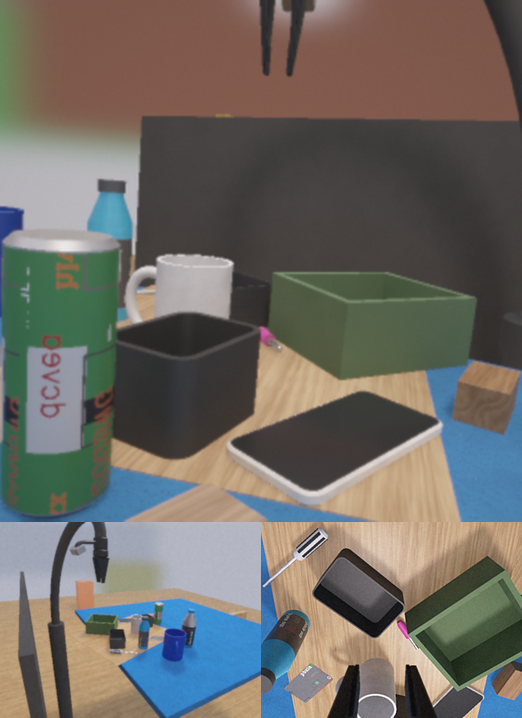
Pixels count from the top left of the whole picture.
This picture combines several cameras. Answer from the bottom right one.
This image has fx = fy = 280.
How far from the camera would you say the card at x=308, y=683 is?
Options: 2.7 inches | 20.7 inches | 10.6 inches | 5.4 inches
20.7 inches
How far from the camera would you say the bin at x=360, y=594 is?
Options: 34.9 inches | 17.4 inches | 24.6 inches
17.4 inches
How far from the camera would you say the screwdriver at x=303, y=550 is?
Options: 10.0 inches | 6.5 inches | 15.4 inches | 4.3 inches
15.4 inches
How far from the camera would you say the bottle at x=278, y=650 is?
Options: 7.6 inches | 14.1 inches | 4.1 inches | 26.2 inches
14.1 inches
How far from the camera would you say the plug at x=403, y=631 is?
Options: 7.2 inches | 18.3 inches | 11.5 inches | 29.0 inches
18.3 inches
How far from the camera would you say the mug at x=375, y=684 is?
Options: 29.4 inches | 17.3 inches
17.3 inches
